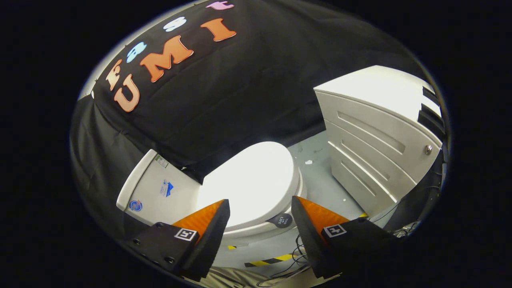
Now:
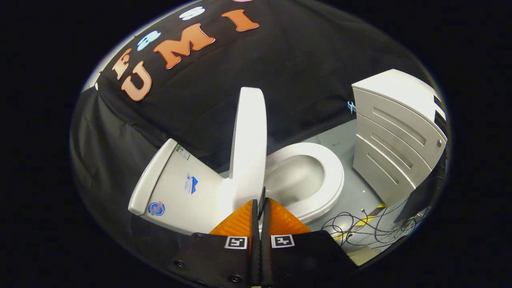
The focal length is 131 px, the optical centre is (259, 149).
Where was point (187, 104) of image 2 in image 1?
[172, 115]
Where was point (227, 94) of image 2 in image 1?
[206, 106]
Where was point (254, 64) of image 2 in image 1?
[230, 75]
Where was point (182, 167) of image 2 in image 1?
[159, 174]
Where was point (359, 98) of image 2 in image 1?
[323, 102]
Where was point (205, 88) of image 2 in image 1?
[187, 100]
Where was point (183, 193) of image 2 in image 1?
[159, 195]
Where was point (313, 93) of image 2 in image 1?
[292, 100]
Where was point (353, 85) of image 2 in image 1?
[315, 89]
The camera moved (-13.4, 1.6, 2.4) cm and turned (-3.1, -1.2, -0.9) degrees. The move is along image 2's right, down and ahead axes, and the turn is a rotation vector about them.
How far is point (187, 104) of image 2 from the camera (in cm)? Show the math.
In image 1: (172, 115)
Lens distortion: too large to triangulate
Depth ~ 79.8 cm
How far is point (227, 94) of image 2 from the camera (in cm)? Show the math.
In image 1: (206, 106)
Lens distortion: too large to triangulate
Depth ~ 80.5 cm
